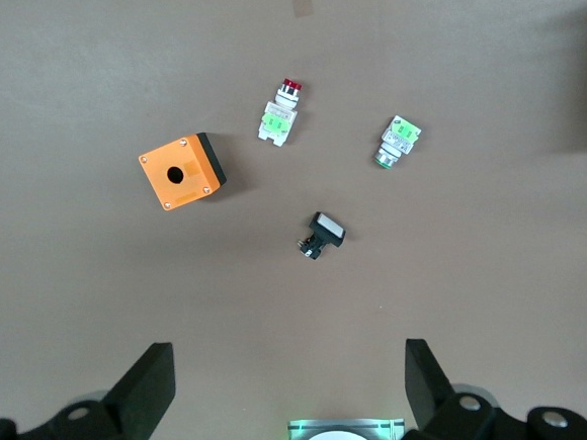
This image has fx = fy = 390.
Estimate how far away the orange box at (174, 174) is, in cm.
49.9
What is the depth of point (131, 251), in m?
0.59
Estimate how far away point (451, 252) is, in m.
0.56
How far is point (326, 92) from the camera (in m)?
0.51
